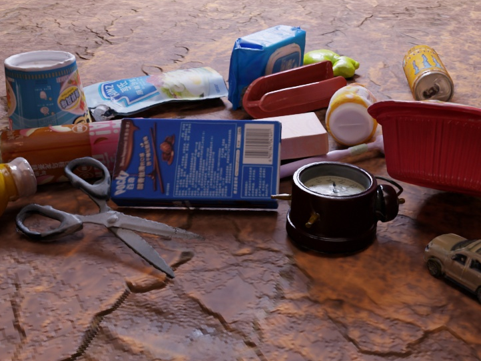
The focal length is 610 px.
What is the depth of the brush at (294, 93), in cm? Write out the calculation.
Edge pixels: (242, 104), (345, 79)
Real span across the view: about 14.0 cm
Apparent span = sqrt((345 - 242)^2 + (104 - 79)^2) = 106 px
Depth = focal length * real span / apparent span = 610 * 14.0 / 106 = 80.6 cm
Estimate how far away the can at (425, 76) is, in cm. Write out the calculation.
Edge pixels: (425, 44), (425, 100)
Real span across the view: about 8.1 cm
Apparent span = 100 - 44 = 56 px
Depth = focal length * real span / apparent span = 610 * 8.1 / 56 = 88.2 cm
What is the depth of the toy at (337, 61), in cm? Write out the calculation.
Edge pixels: (304, 53), (355, 71)
Real span across the view: about 8.7 cm
Apparent span = sqrt((355 - 304)^2 + (71 - 53)^2) = 54 px
Depth = focal length * real span / apparent span = 610 * 8.7 / 54 = 98.3 cm
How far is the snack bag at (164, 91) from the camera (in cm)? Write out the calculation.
Edge pixels: (87, 105), (224, 79)
Real span across the view: about 19.1 cm
Apparent span = sqrt((224 - 87)^2 + (105 - 79)^2) = 139 px
Depth = focal length * real span / apparent span = 610 * 19.1 / 139 = 83.8 cm
